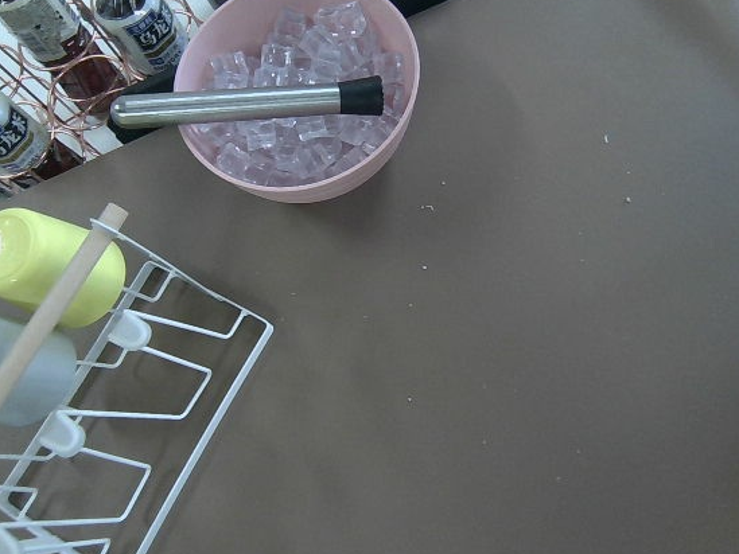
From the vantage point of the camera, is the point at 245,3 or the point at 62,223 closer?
the point at 62,223

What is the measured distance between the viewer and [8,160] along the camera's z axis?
0.585 meters

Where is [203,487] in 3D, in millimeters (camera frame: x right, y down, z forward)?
(-131, 167, 505)

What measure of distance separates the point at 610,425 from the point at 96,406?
418 millimetres

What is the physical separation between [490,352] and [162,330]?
280 mm

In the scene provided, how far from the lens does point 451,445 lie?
1.599 feet

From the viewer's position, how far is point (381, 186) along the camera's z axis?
0.559 metres

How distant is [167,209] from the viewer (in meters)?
0.582

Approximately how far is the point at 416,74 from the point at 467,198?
4.67 inches

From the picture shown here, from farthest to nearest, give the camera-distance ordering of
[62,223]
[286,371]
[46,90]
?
[46,90] → [286,371] → [62,223]

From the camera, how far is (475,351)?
1.658 feet

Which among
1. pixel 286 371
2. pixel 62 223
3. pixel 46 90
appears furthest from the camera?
pixel 46 90

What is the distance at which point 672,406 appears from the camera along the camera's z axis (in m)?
0.473

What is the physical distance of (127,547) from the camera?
0.499 metres

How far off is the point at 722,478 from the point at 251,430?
14.15 inches

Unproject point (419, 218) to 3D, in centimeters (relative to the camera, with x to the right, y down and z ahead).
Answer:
(4.4, -5.1, 54.5)

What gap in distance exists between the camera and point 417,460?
0.488 m

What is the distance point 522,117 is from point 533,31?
93 millimetres

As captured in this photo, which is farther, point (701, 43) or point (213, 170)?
point (701, 43)

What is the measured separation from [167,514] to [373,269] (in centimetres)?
25.6

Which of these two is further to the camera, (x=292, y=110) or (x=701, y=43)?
(x=701, y=43)

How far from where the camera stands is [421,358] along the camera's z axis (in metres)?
0.510

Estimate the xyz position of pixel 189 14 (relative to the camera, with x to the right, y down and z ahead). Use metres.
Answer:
(-0.182, -0.267, 0.633)
